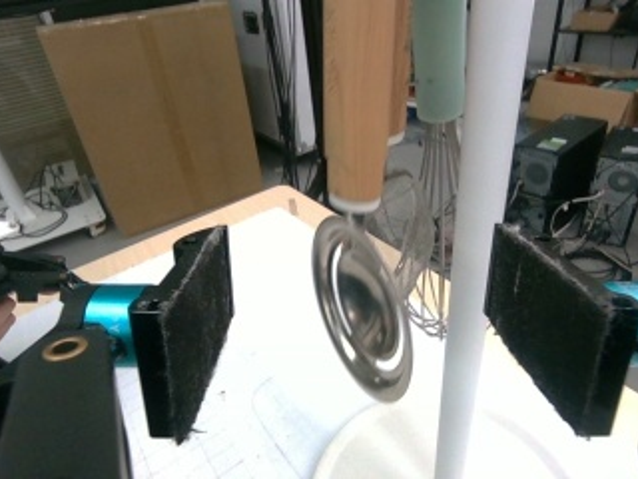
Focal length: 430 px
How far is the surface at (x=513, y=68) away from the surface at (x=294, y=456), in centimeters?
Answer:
35.4
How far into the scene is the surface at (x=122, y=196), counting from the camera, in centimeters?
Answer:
192.3
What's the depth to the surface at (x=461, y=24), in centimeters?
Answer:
17.5
